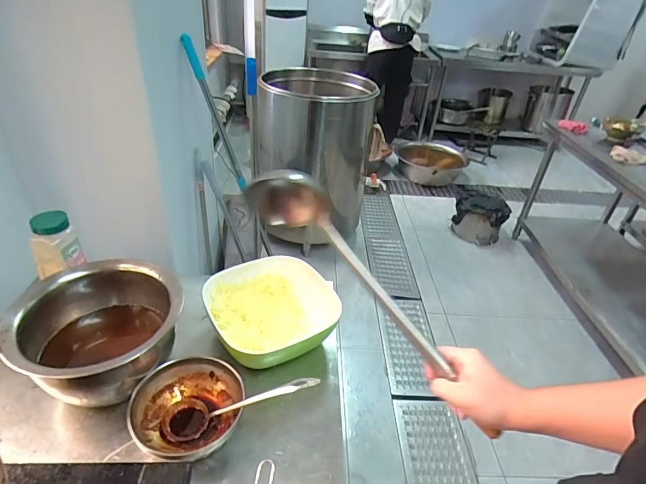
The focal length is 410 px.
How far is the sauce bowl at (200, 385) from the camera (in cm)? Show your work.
Edges: (126, 411), (242, 411)
Physical size ≈ 18.8 cm
Size in the image = 242 - 126 = 116 px
Depth = focal length × physical size / size in the image = 410 × 18.8 / 116 = 66.4 cm
